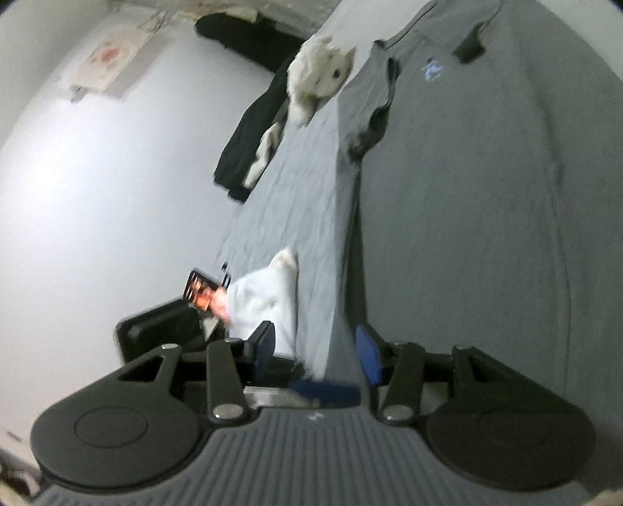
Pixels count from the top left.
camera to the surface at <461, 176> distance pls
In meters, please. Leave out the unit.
0.192
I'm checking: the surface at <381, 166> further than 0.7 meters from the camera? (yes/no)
No
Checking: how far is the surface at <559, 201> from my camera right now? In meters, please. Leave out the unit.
0.114
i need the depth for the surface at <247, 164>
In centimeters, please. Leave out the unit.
100.5
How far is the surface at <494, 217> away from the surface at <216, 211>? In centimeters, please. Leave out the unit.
179.7
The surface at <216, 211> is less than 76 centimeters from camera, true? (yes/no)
No
